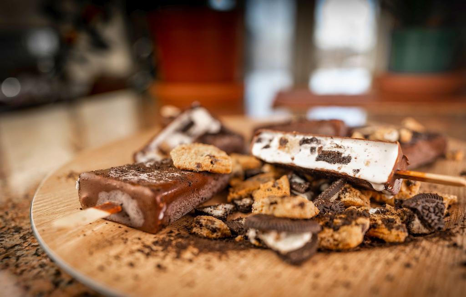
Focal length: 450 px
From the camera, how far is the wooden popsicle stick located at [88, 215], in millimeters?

About 250 millimeters

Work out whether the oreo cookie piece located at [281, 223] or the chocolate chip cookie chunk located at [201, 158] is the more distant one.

The chocolate chip cookie chunk

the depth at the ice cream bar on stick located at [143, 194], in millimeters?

About 257 millimeters

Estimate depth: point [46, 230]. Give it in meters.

About 0.248 meters

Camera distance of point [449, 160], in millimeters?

About 385 millimeters

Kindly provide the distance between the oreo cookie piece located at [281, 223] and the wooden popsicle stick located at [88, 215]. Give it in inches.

About 4.2 inches

